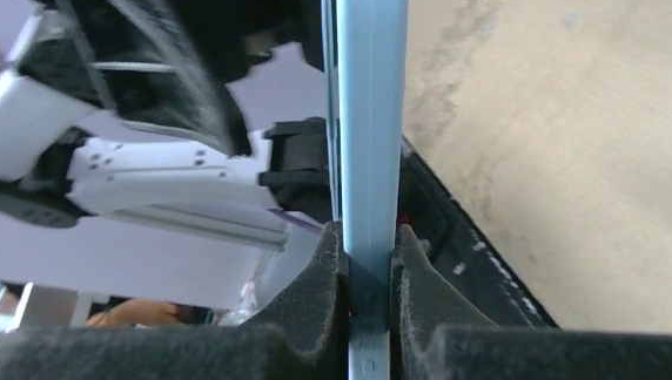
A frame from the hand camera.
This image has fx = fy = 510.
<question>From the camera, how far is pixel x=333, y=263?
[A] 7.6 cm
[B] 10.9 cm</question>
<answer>[B] 10.9 cm</answer>
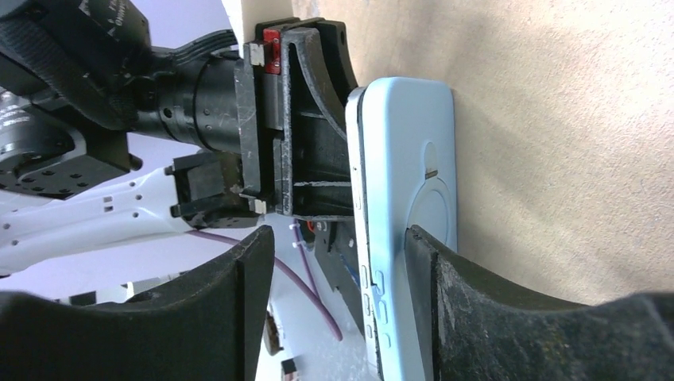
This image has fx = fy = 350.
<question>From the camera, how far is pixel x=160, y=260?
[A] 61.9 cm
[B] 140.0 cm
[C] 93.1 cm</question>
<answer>[C] 93.1 cm</answer>
